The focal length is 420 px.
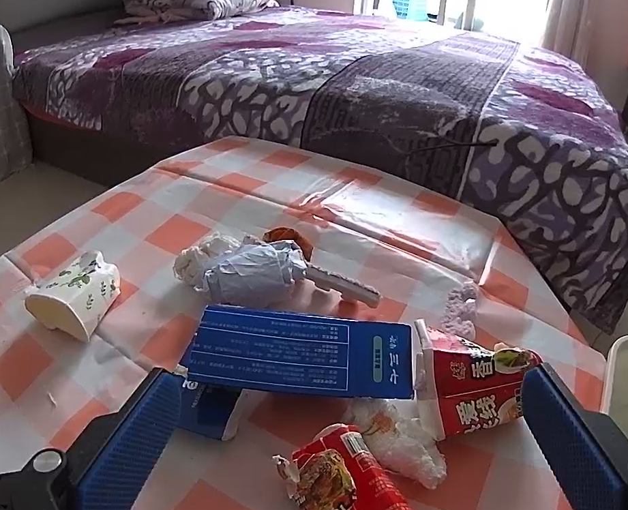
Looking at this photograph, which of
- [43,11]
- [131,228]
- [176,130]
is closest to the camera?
[131,228]

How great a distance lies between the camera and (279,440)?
10.53 inches

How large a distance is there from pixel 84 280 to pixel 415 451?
0.29 m

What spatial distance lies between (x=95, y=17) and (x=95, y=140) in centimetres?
105.9

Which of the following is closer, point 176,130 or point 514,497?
point 514,497

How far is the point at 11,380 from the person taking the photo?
0.920ft

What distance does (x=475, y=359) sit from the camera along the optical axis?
255mm

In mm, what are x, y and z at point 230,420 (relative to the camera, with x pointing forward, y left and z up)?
(262, 57, -110)

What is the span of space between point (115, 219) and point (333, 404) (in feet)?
1.13

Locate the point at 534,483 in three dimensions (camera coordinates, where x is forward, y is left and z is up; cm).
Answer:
(23.0, -14.9, -16.0)

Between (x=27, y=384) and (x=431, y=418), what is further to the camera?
(x=27, y=384)

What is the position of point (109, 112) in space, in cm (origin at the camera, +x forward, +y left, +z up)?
(86.4, 48.6, 32.9)

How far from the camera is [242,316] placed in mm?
277

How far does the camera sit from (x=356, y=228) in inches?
17.82

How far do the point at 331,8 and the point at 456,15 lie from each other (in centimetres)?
81.7

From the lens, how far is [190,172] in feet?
1.80

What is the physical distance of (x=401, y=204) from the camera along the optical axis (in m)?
0.51

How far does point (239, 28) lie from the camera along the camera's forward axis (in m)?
1.34

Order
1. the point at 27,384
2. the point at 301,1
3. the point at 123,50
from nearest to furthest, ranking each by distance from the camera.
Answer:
the point at 27,384, the point at 123,50, the point at 301,1

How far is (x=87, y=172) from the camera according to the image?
109.0 centimetres

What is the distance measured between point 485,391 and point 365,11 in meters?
2.82

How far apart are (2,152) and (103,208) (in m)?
1.04

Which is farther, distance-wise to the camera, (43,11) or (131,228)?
(43,11)
